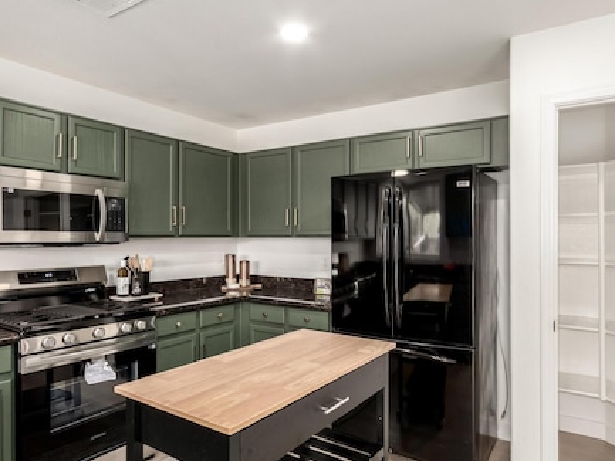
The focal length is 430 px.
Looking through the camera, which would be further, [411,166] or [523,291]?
[411,166]

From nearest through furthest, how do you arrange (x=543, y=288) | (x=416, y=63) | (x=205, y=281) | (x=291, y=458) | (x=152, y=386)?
(x=152, y=386), (x=291, y=458), (x=543, y=288), (x=416, y=63), (x=205, y=281)

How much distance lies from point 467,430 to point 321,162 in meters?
2.32

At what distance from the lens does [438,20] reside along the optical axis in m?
2.35

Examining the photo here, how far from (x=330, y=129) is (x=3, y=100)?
99.5 inches

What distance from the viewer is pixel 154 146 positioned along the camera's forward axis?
3.45m

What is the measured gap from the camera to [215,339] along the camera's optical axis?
136 inches

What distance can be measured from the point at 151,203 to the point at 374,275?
1838 millimetres

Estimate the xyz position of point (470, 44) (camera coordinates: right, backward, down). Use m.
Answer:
(0.98, -2.63, -1.11)

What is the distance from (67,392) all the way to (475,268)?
2.51 m

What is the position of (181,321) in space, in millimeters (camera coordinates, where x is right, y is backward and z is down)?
(-935, -3178, 674)

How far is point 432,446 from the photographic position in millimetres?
2744

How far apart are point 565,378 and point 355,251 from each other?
200 cm

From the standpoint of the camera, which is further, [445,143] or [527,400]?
[445,143]

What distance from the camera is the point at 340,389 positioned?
1.74 meters

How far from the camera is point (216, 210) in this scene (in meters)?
3.98

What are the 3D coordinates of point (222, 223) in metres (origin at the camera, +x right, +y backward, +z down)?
(-0.80, -4.03, -0.06)

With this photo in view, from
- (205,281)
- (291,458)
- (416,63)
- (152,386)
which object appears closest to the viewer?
(152,386)

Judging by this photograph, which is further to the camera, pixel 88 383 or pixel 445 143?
pixel 445 143

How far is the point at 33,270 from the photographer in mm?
2930

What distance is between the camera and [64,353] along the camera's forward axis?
2415 millimetres

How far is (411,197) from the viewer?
9.26 feet

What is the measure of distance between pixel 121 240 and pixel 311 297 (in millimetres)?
1713
